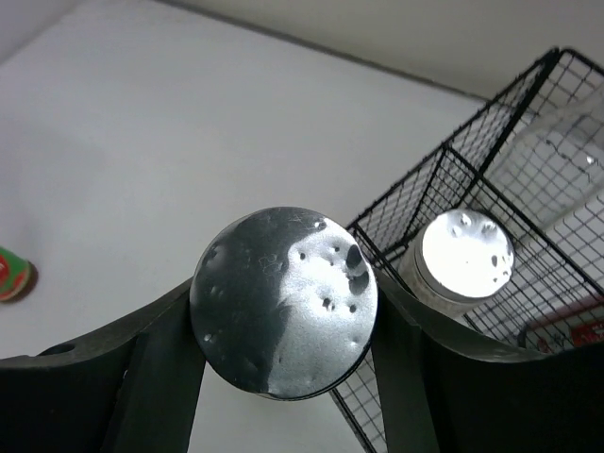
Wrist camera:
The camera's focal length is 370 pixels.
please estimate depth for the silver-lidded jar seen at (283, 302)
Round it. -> 11 cm
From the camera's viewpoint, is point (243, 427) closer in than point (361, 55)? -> yep
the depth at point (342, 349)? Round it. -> 10 cm
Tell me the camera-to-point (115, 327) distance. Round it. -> 9 cm
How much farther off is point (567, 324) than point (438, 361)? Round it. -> 19 cm
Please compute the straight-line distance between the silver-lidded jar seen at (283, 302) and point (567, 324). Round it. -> 25 cm
